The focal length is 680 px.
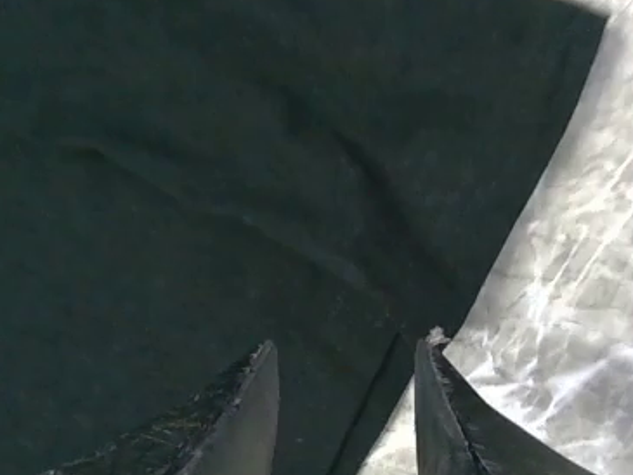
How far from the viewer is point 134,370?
0.227 meters

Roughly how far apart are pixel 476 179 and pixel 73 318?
13.7 cm

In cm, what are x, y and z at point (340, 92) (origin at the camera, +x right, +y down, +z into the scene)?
(0.7, -4.2, 20.1)

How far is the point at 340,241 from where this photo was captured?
0.683ft

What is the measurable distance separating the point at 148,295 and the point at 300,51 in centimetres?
9.1

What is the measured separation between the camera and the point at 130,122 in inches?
8.45

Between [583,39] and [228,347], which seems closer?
[583,39]

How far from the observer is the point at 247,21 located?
0.666 ft

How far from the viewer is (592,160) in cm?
19.6

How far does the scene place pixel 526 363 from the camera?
0.204m

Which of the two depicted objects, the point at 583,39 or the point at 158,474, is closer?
the point at 158,474

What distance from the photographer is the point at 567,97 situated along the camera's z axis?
7.52 inches

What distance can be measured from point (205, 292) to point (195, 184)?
0.112 ft

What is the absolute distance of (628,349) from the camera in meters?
0.198

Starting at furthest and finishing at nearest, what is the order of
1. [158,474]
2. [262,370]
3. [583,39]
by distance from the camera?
[583,39] → [262,370] → [158,474]

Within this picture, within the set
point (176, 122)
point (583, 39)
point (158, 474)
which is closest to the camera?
point (158, 474)

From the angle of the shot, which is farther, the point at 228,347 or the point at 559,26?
the point at 228,347

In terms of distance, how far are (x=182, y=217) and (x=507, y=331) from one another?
0.107 metres

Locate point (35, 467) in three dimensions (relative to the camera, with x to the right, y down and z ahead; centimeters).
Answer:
(-9.7, 7.9, 23.7)

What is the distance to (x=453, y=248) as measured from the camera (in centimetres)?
20.2

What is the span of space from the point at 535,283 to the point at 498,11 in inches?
3.13

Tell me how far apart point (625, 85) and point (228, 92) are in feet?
0.380

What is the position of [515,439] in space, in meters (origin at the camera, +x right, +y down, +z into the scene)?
(0.027, 0.028, 0.090)
